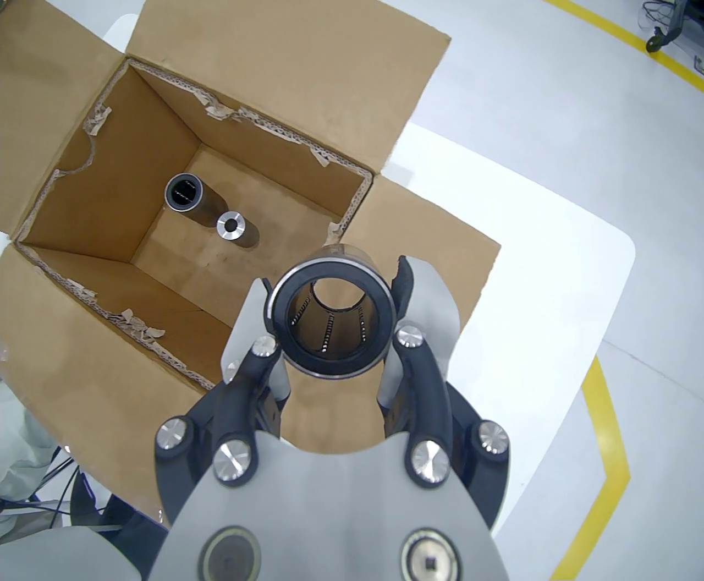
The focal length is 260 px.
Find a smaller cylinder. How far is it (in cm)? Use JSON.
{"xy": [233, 226], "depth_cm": 34.8}
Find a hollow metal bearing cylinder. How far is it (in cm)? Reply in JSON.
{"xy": [316, 338], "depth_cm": 11.2}
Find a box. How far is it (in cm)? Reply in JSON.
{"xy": [287, 105], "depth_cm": 22.5}
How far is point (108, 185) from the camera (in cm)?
30.9
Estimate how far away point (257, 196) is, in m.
0.39
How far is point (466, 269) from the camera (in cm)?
20.8
